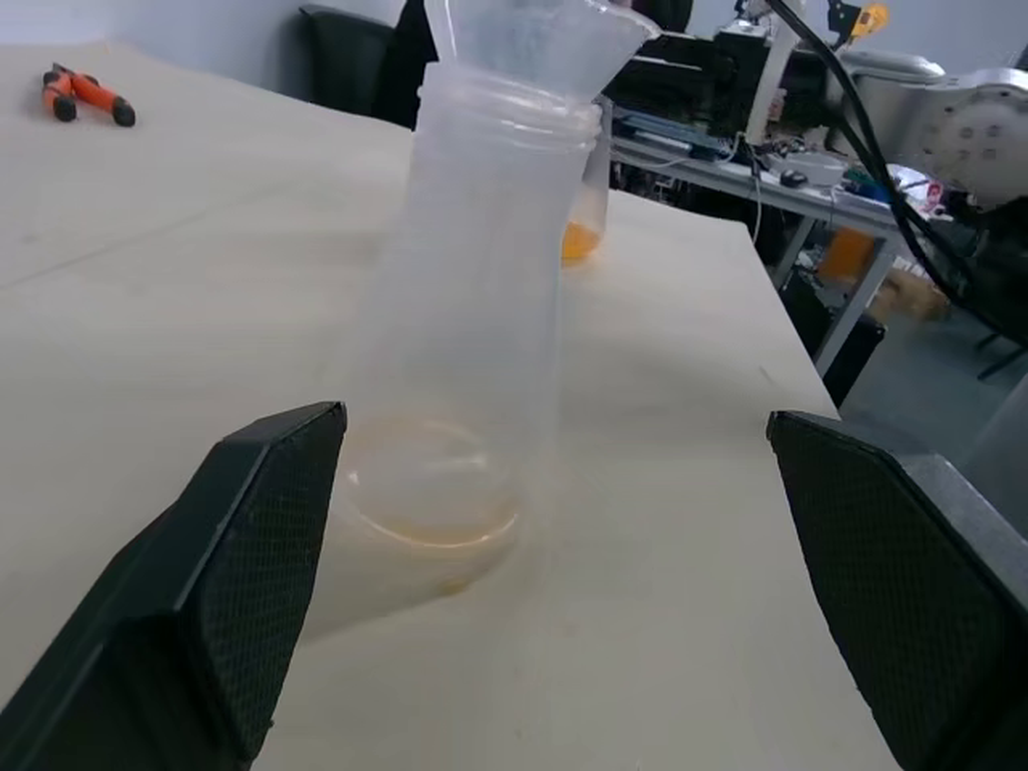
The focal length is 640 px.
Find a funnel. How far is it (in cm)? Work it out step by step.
Location: (562, 47)
Edges: (439, 51), (633, 51)
Apparent size = 633 − 439 = 194 px
True size ≈ 4.4 cm
Distance from the camera = focal length × true size / apparent size = 640 × 4.4 / 194 = 14.5 cm
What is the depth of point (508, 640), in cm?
17.6
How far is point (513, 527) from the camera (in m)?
0.213
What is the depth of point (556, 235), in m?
0.164
